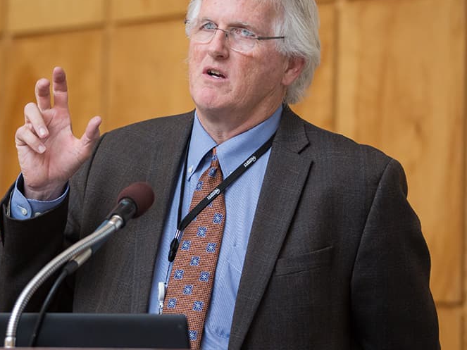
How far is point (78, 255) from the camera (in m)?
5.224
